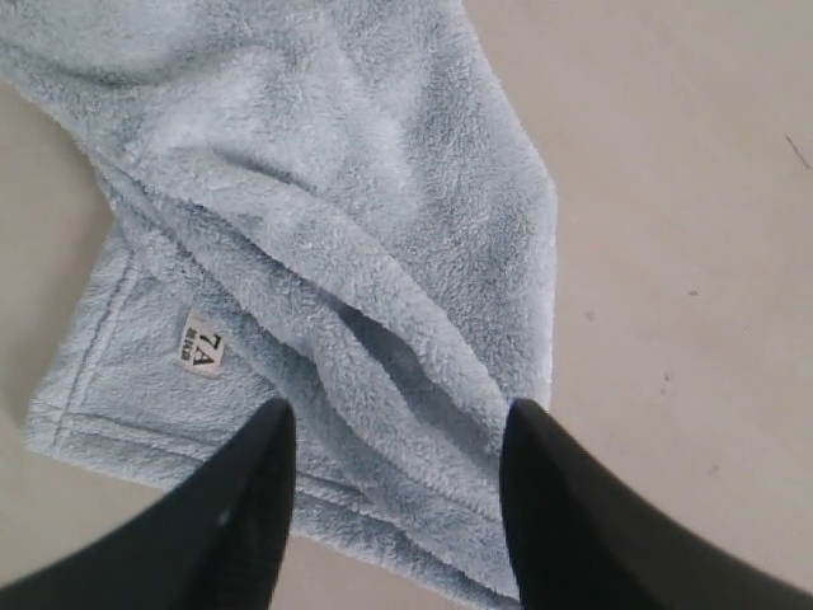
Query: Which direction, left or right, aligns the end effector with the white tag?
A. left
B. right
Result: A
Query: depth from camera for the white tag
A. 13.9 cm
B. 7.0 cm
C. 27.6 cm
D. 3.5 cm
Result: C
